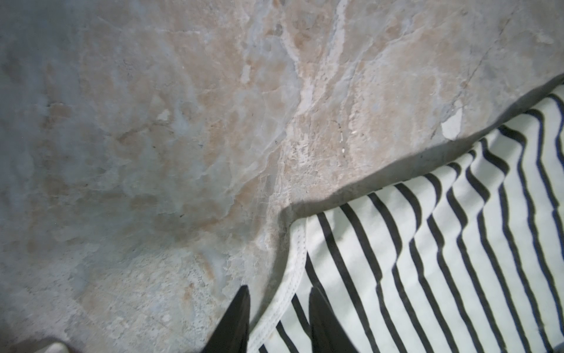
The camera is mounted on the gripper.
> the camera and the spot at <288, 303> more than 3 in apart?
yes
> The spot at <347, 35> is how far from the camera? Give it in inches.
roughly 4.9 in
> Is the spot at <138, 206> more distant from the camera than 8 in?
no
